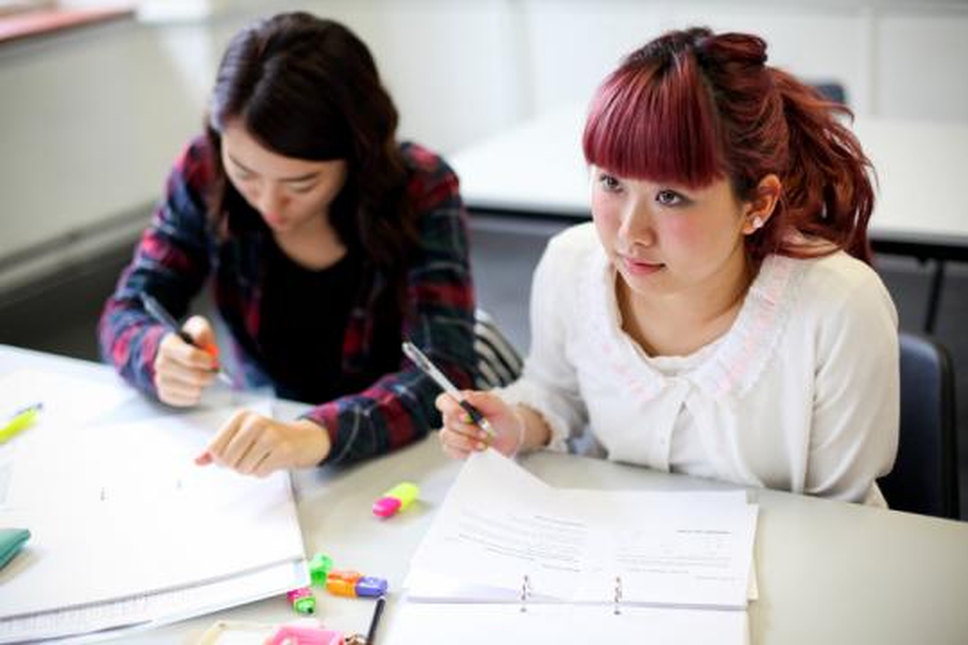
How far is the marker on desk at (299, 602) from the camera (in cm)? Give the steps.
Opposite edges: (287, 599), (315, 599)
Actual size: about 2.9 cm
Size in pixels = 315 - 287 = 28 px
Focal length: about 1020 px
Distance from the camera = focal length * actual size / size in pixels = 1020 * 2.9 / 28 = 105.6 cm
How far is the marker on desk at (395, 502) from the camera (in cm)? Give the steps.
Opposite edges: (373, 515), (417, 486)
Actual size: about 6.2 cm
Size in pixels = sqrt((417 - 373)^2 + (515 - 486)^2) = 53 px
Distance from the camera = focal length * actual size / size in pixels = 1020 * 6.2 / 53 = 119.3 cm
